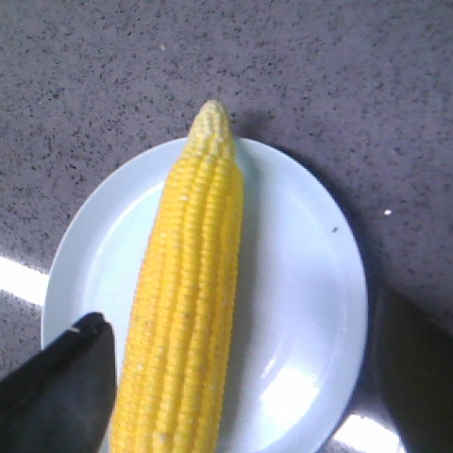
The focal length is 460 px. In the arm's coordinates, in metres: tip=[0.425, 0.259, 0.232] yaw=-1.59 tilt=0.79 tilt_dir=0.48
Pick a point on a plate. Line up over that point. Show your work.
Plate: pixel (306, 284)
Where the gripper would land: (350, 351)
Offset right in the image: about -0.021 m
Offset up in the image: about 0.032 m
Image right, in the arm's axes = (cos(yaw), sin(yaw)) = (cos(-1.59), sin(-1.59)) = (-0.019, -1.000)
Image up, in the arm's axes = (-sin(yaw), cos(yaw)) = (1.000, -0.019)
Move = offset right * image right + offset up * image up = -0.021 * (-0.019, -1.000) + 0.032 * (1.000, -0.019) = (0.032, 0.020) m
Target = tip + move = (0.425, 0.259) + (0.032, 0.020) = (0.457, 0.279) m
Distance to move = sqrt(0.032^2 + 0.020^2) = 0.038 m
Lined up before the move (within 0.02 m)? 0.038 >= 0.02, so no
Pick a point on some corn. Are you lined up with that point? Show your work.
Corn: pixel (189, 312)
Where the gripper would land: (350, 351)
Offset right in the image: about -0.060 m
Offset up in the image: about 0.017 m
Image right, in the arm's axes = (cos(yaw), sin(yaw)) = (cos(-1.59), sin(-1.59)) = (-0.019, -1.000)
Image up, in the arm's axes = (-sin(yaw), cos(yaw)) = (1.000, -0.019)
Move = offset right * image right + offset up * image up = -0.060 * (-0.019, -1.000) + 0.017 * (1.000, -0.019) = (0.018, 0.060) m
Target = tip + move = (0.425, 0.259) + (0.018, 0.060) = (0.443, 0.319) m
Distance to move = sqrt(0.018^2 + 0.060^2) = 0.063 m
Lined up (within 0.02 m)? 0.063 >= 0.02, so no
